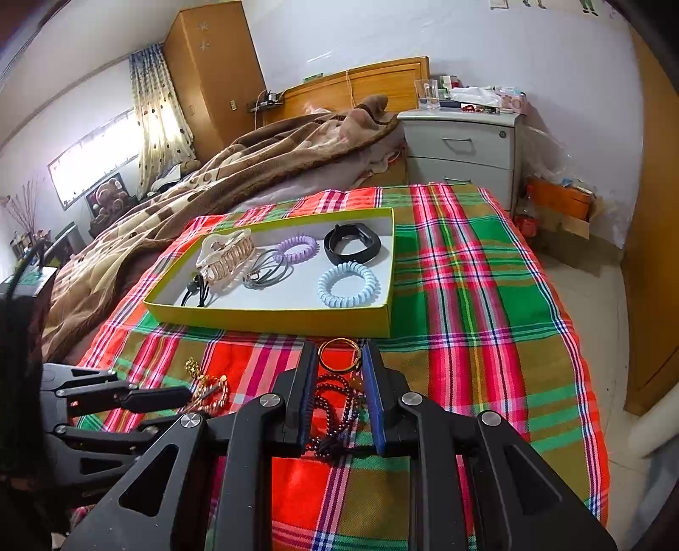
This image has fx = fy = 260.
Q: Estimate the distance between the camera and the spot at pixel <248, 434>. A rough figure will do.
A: roughly 6 cm
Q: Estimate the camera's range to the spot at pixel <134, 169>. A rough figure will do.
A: roughly 172 cm
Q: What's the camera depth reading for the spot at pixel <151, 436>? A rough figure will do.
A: roughly 10 cm
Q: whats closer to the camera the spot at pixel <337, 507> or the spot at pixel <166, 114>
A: the spot at pixel <337, 507>
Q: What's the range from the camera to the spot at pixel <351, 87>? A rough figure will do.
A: roughly 116 cm
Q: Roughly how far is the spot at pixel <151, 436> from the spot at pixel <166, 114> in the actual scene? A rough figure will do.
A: roughly 284 cm
